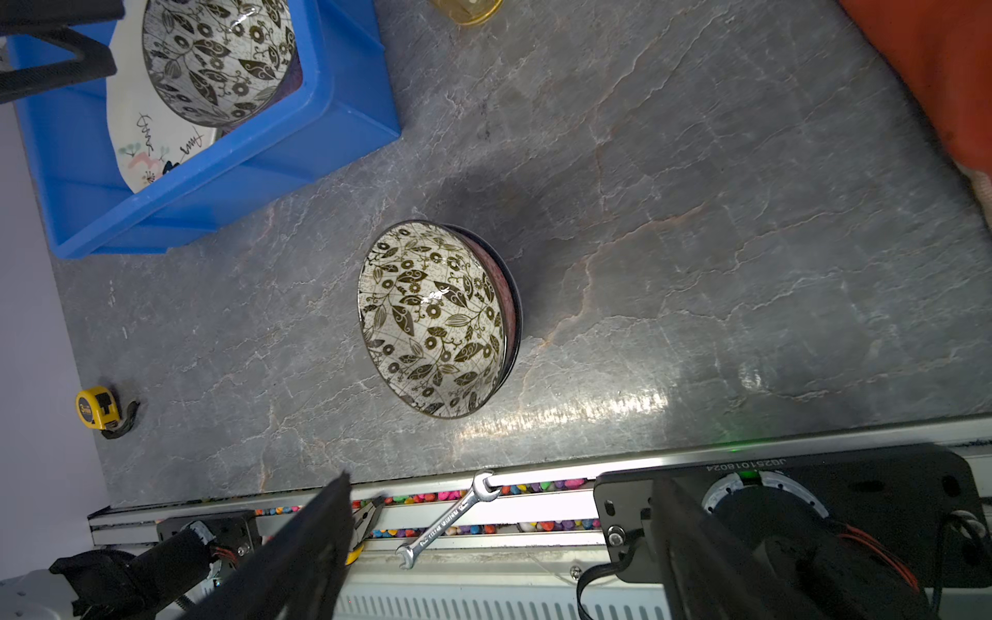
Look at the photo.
Input: how far in front of the tool tip is the bowl near (434,319), along the approach
Don't use digits.
Output: seventeen centimetres
Input: If the gripper were to line up with the bowl near (434,319), would it shift left or right?
Output: left
